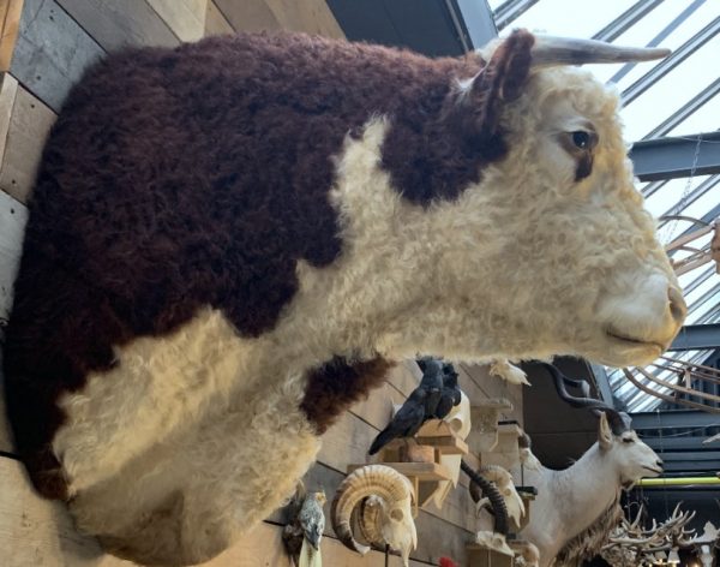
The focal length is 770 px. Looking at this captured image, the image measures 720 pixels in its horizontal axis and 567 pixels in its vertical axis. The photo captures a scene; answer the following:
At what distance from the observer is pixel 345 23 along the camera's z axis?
82.5 inches

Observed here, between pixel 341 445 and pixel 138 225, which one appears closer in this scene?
pixel 138 225

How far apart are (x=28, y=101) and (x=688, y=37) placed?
3.99 m

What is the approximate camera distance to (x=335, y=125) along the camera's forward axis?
2.92 feet

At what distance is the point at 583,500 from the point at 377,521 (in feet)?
8.02

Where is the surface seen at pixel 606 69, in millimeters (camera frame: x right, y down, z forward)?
(1273, -1106, 4000)

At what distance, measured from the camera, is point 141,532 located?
91cm

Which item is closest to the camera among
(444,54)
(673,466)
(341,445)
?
(341,445)

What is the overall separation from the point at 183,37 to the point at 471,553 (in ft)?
8.85

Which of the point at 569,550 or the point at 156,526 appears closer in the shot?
the point at 156,526

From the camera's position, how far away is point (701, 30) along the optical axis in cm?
407

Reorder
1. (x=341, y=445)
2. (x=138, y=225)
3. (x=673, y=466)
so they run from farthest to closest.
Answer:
(x=673, y=466)
(x=341, y=445)
(x=138, y=225)

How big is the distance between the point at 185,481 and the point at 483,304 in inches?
15.9

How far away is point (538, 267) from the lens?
0.87 m

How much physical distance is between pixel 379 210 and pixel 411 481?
1293 millimetres

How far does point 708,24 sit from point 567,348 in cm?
384

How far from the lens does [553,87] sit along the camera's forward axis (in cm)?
89

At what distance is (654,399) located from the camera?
989cm

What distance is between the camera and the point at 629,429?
14.5 ft

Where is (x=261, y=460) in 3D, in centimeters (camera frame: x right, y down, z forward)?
(-12, 21, 90)

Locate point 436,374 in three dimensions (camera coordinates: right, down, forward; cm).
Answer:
(19, 22, 192)

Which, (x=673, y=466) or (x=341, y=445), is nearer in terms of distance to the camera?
(x=341, y=445)

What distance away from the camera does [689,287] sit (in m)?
6.71
